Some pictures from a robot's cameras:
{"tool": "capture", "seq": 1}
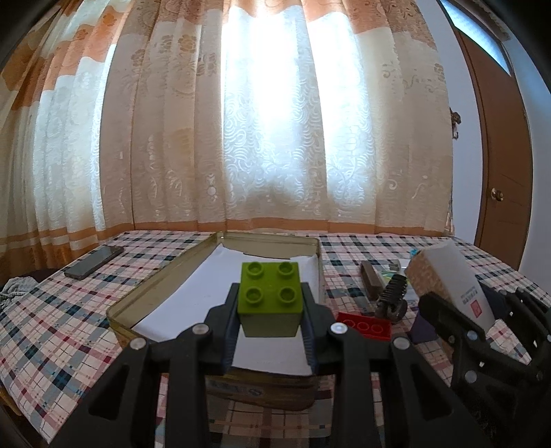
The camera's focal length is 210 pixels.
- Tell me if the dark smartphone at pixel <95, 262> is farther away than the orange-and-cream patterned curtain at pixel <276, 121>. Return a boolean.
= False
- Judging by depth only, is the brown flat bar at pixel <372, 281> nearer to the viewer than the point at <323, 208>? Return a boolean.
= True
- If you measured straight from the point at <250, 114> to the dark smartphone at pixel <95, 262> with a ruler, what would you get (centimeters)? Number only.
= 51.2
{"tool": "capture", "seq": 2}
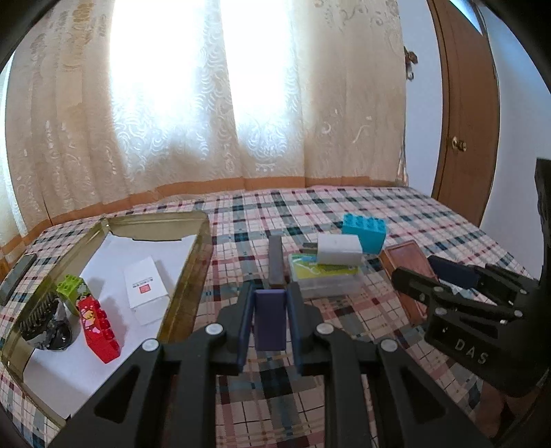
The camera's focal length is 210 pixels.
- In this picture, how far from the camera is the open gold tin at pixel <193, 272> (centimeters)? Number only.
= 19.2
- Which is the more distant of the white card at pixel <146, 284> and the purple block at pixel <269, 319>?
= white card
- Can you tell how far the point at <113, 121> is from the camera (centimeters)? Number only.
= 29.9
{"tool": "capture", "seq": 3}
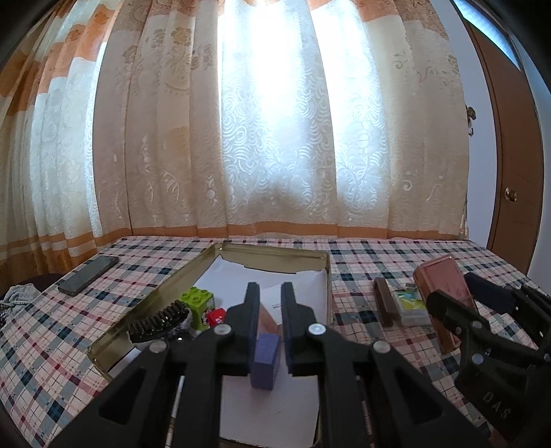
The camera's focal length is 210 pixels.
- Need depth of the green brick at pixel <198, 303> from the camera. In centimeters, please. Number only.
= 21.1
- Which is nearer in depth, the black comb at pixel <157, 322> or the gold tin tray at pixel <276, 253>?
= black comb
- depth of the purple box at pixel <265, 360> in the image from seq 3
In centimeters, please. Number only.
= 13.9
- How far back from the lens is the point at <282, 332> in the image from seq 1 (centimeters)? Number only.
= 10.5
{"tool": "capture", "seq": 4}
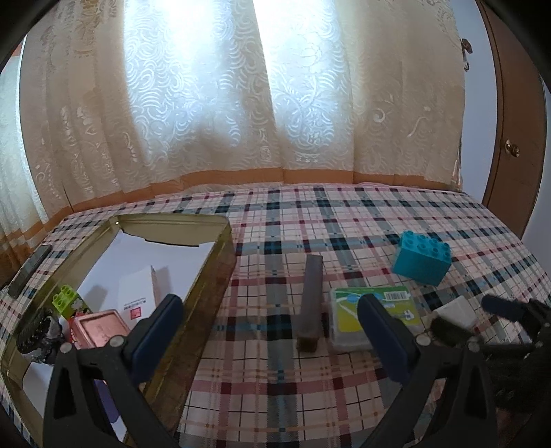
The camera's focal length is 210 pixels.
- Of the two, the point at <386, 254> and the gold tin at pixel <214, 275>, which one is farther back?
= point at <386, 254>
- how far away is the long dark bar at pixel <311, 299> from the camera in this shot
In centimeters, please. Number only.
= 15.8
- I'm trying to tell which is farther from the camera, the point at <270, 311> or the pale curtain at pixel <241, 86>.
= pale curtain at pixel <241, 86>
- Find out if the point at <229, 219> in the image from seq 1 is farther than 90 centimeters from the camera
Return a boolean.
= False
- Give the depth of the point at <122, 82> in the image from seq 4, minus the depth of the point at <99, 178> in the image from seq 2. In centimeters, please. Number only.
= -12.6
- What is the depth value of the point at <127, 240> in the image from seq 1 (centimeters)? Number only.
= 49.1
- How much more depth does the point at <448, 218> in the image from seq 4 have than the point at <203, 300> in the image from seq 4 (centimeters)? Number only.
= 14.2
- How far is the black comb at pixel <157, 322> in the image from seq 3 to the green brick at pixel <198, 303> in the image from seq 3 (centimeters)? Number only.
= 5.4
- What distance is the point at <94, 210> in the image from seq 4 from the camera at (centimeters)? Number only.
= 40.2
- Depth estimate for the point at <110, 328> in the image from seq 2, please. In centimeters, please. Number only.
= 15.4
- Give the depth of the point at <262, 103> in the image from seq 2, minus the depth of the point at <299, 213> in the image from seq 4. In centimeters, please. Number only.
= 5.3
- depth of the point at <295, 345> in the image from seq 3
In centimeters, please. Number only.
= 7.4
